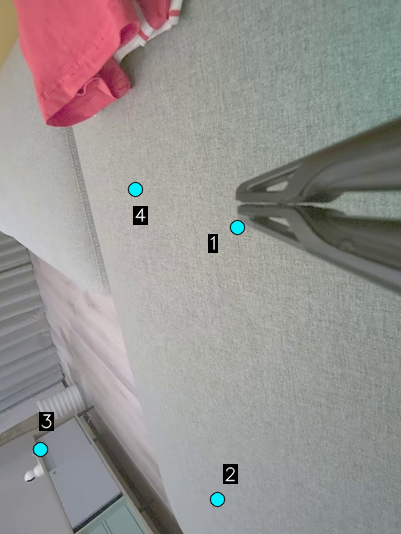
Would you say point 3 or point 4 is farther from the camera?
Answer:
point 3
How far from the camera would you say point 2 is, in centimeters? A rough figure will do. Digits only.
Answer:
39
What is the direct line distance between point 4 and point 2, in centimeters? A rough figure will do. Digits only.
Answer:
34
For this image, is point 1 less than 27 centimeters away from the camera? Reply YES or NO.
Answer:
YES
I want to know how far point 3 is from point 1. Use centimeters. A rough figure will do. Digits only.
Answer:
314
